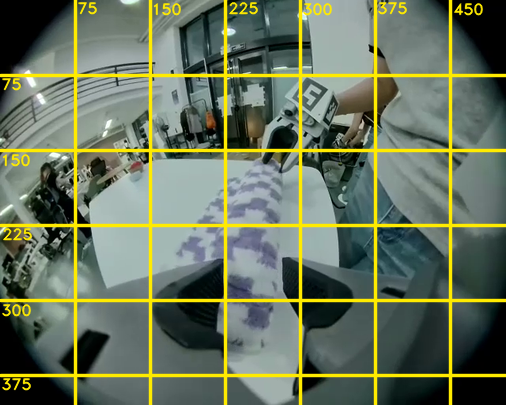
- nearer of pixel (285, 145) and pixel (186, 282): pixel (186, 282)
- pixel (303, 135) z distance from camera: 21.4 centimeters
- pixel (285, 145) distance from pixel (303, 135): 7.0 centimeters
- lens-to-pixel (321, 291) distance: 4.9 centimeters
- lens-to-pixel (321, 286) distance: 5.0 centimeters
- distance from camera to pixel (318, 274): 5.6 centimeters
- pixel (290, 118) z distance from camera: 21.3 centimeters
